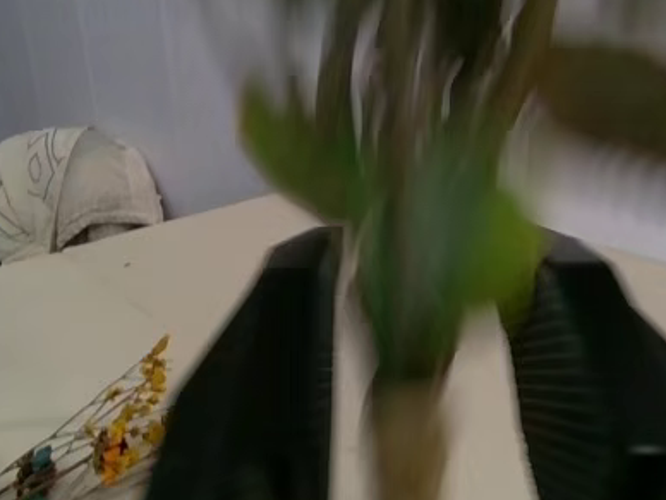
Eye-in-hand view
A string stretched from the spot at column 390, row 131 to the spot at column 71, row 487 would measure thirty-six centimetres.
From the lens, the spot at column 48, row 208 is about one hundred nineteen centimetres away.
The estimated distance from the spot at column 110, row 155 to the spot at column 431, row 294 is one hundred twenty-six centimetres.
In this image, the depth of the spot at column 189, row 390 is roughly seven centimetres.
